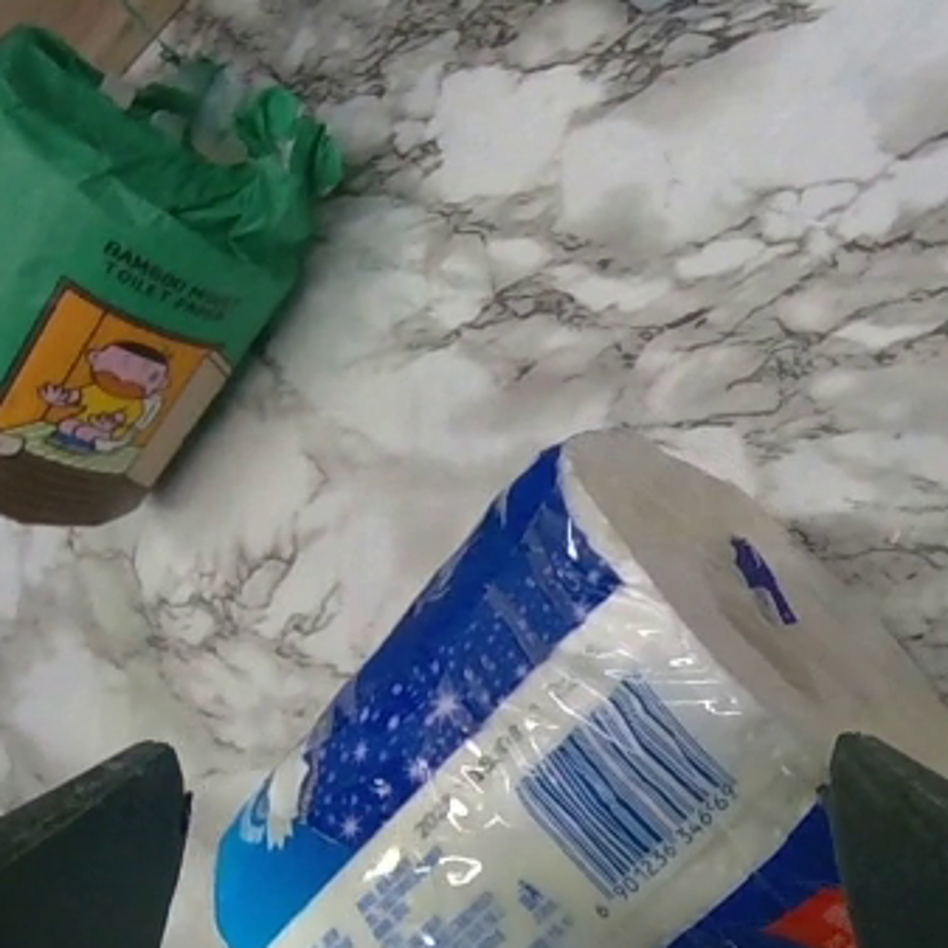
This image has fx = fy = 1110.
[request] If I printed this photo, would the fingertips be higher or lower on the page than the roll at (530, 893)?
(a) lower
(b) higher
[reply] (b) higher
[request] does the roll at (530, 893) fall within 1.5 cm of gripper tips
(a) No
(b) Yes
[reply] (a) No
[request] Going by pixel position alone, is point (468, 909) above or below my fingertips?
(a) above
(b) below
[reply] (b) below
